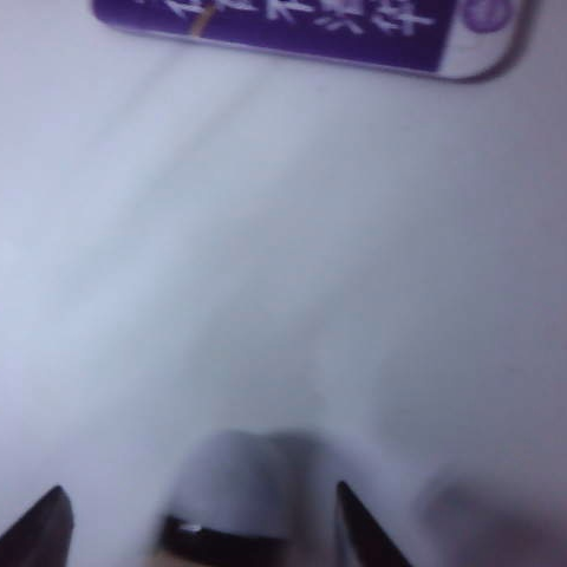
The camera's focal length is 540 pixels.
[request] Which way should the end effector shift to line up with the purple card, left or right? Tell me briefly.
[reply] I'm going with right.
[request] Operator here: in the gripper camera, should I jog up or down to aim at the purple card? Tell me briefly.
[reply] Up.
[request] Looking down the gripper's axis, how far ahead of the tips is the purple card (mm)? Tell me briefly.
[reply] The purple card: 75 millimetres.
